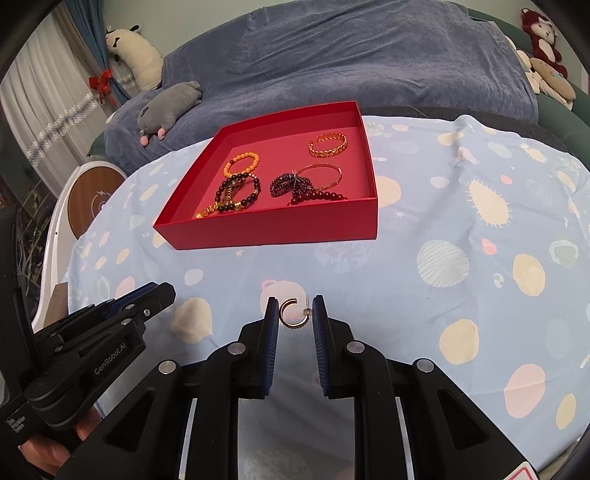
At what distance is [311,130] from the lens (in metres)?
0.349

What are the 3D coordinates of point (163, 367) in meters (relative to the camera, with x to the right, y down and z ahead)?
(-0.046, 0.041, 0.061)

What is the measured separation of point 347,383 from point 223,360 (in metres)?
0.042

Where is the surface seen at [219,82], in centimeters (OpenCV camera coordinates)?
(-45.9, -99.0, 104.9)

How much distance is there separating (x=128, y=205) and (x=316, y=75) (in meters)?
0.879

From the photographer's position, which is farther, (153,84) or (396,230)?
(153,84)

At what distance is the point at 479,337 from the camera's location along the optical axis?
0.120m

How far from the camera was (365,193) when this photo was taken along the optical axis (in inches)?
9.25

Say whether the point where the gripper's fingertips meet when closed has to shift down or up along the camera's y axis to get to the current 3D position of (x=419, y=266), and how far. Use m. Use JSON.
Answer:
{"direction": "up", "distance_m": 0.022}

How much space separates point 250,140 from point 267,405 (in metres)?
0.398

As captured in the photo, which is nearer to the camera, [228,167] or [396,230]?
[396,230]

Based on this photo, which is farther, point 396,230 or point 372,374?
point 396,230

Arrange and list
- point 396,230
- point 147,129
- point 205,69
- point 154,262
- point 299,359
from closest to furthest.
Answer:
point 299,359
point 396,230
point 154,262
point 147,129
point 205,69

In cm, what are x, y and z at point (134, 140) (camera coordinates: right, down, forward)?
(-85.5, -56.9, 88.7)

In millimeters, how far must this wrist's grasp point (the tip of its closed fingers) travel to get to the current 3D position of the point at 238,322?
80

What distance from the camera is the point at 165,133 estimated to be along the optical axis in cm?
89.5

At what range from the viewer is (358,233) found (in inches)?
7.67

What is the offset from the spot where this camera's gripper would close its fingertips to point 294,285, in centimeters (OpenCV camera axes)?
(-0.3, -0.5, 6.4)

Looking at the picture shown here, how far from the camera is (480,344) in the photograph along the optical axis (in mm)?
117

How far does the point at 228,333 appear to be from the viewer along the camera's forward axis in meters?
0.181

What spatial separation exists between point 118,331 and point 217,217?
0.445ft

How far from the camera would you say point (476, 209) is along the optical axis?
174 millimetres

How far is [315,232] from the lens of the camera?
201 millimetres

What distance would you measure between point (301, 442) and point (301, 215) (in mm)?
174

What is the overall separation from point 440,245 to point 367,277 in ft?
0.243

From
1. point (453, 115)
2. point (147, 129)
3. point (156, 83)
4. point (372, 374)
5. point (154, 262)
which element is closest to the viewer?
point (372, 374)

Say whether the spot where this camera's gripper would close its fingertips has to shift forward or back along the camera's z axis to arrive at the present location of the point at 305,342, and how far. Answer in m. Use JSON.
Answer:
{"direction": "forward", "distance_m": 0.032}
